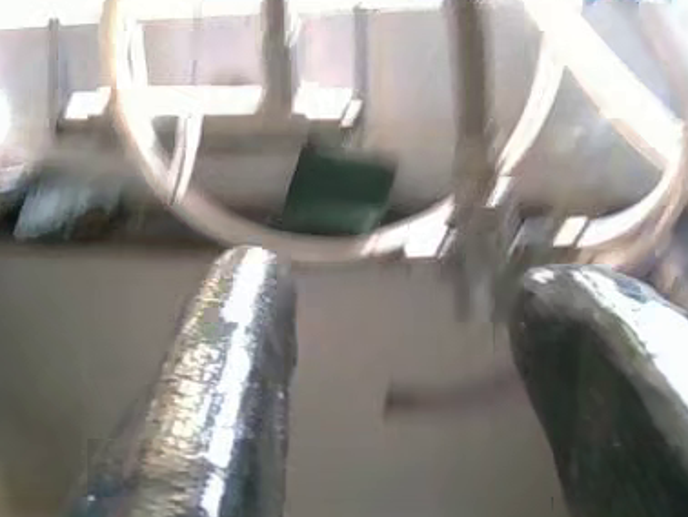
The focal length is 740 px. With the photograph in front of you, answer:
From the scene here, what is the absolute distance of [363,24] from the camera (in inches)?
16.32

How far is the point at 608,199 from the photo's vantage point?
41.7 cm

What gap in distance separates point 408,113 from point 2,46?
0.268m

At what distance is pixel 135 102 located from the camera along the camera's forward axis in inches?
16.82

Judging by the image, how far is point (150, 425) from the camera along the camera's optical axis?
6.0 cm

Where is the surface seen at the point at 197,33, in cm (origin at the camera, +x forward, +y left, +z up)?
(44.4, 8.9, 13.6)

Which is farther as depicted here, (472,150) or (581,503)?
(472,150)

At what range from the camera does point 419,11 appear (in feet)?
1.401

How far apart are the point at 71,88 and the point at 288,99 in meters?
0.150

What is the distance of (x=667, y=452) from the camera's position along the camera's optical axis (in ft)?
0.203

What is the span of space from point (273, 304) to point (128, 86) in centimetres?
38.1

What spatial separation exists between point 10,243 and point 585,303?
0.450 m

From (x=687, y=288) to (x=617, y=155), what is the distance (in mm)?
97

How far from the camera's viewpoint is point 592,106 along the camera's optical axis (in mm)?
394

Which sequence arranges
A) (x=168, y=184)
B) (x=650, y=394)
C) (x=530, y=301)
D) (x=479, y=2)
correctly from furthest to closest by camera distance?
(x=168, y=184) → (x=479, y=2) → (x=530, y=301) → (x=650, y=394)

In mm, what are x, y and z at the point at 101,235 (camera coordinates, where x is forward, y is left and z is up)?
(454, 152, 14)

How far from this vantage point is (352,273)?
43.2 cm

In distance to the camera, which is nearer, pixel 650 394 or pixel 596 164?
pixel 650 394

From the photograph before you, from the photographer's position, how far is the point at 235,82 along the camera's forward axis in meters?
0.445

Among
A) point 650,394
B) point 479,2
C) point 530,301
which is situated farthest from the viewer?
point 479,2

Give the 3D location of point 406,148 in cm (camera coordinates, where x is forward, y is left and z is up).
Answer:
(45.4, -3.9, 6.8)

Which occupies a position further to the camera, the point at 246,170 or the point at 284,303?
the point at 246,170

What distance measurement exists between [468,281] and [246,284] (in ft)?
0.683
